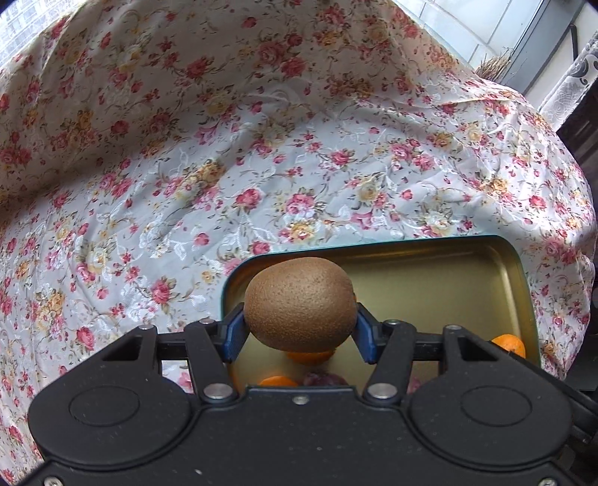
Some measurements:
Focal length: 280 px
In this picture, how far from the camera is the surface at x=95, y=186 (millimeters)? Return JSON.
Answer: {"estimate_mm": 271}
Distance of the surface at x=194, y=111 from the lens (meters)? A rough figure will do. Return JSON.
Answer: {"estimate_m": 0.28}
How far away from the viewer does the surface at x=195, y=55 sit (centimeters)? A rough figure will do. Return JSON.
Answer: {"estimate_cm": 23}
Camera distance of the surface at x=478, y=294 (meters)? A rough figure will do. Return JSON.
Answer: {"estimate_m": 0.25}
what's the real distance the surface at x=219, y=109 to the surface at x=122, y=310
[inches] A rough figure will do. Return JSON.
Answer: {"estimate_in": 9}
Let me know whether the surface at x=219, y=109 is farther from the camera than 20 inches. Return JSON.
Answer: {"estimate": false}
